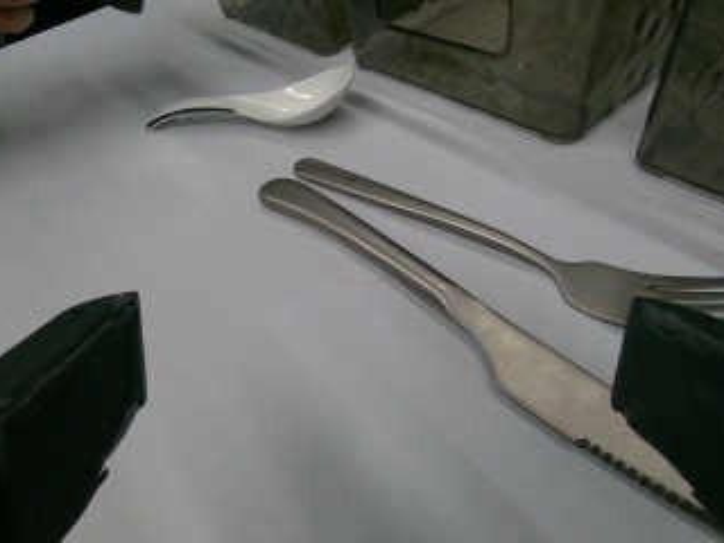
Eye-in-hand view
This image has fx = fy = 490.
1. Give me the depth of the point at (643, 35).
(a) 18.7 inches (b) 8.5 inches
(b) 8.5 inches
2. I need to know: is the point at (406, 182) nearer the camera than the point at (44, 444) is?
(a) No (b) Yes
(a) No
3. In the actual world, the point at (73, 288) is how far from the point at (406, 182)?
(a) 6.1 inches (b) 2.9 inches
(a) 6.1 inches
4. For the log: distance between the point at (614, 69) and the point at (449, 127)?
(a) 2.8 inches (b) 1.4 inches
(a) 2.8 inches
5. Say how far the point at (44, 444) is from the point at (643, 35).
(a) 10.0 inches (b) 18.1 inches (c) 32.8 inches (d) 5.5 inches
(a) 10.0 inches
6. How far does the point at (614, 69) lie from the point of view of this shot?
(a) 14.7 inches (b) 8.4 inches (c) 25.8 inches
(b) 8.4 inches
7. 4.1 inches — is the point at (73, 288) closer than that to the camera?
(a) No (b) Yes
(a) No
